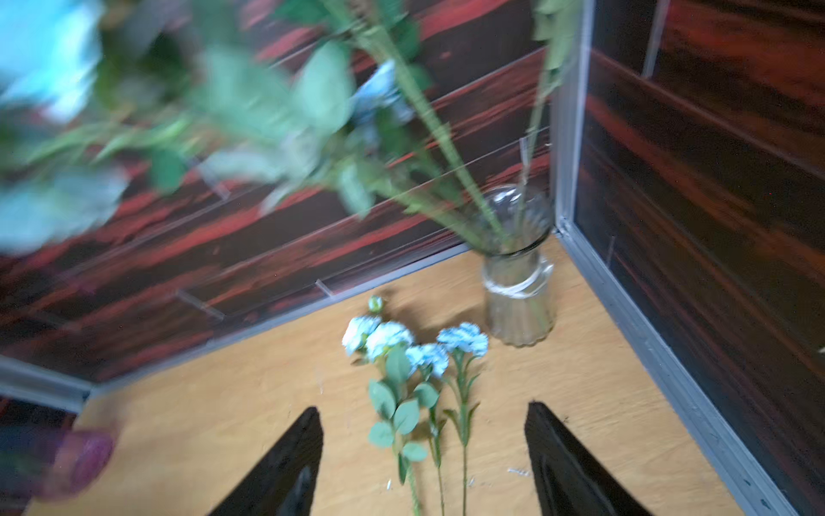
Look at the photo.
**Question:** Which way is the vase at (517, 273), left or right of the gripper jaws? Answer in a sentence.
**Answer:** Pretty sure it's right.

**Question:** My fingers vs the blue flower at (465, 337): how far apart, left to right? Roughly is fine. Tell me briefly.
**Answer:** Maybe 0.07m to the right.

**Question:** What forward advance puts the fingertips level with the blue flower at (465, 337)? Roughly is fine. Tell me briefly.
**Answer:** 0.26m forward.

**Question:** The vase at (517, 273) — how far ahead of the fingertips along the approach axis? Roughly is fine. Tell me briefly.
**Answer:** Estimated 0.22m.

